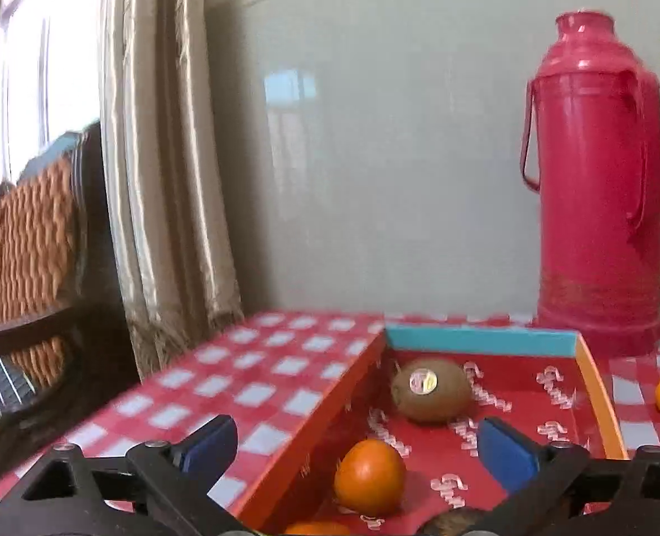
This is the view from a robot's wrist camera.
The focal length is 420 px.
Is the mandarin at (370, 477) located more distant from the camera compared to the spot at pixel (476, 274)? no
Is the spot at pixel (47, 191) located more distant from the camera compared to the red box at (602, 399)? yes
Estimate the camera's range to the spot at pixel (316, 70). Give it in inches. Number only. 23.0
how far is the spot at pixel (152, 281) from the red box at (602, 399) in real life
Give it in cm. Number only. 58.5
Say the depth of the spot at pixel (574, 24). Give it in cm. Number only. 32.5
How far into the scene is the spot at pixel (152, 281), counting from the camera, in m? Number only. 0.591
